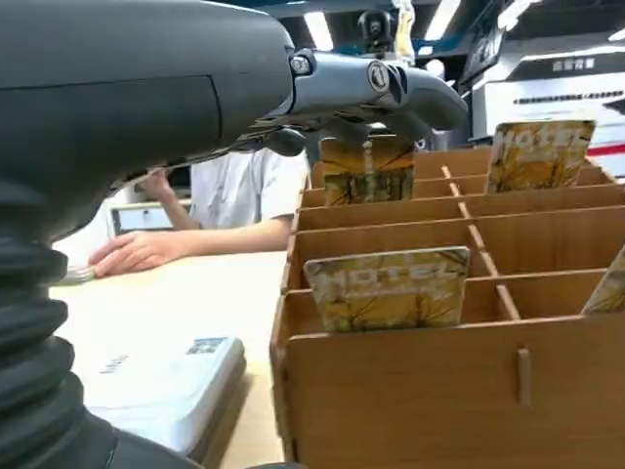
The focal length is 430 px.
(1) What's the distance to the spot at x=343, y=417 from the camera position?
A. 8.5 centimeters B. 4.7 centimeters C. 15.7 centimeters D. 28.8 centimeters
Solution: C
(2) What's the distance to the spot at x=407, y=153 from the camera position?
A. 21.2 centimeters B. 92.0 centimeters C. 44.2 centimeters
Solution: A
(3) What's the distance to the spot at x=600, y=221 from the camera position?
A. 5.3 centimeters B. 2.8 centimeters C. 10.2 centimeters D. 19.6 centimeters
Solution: D
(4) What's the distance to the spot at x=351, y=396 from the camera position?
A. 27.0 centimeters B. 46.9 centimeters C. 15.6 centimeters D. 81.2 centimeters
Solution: C
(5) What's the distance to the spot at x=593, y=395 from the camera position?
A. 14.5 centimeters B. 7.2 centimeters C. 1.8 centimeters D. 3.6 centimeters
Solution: A
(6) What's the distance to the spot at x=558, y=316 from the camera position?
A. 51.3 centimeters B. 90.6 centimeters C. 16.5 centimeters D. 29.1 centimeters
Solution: C
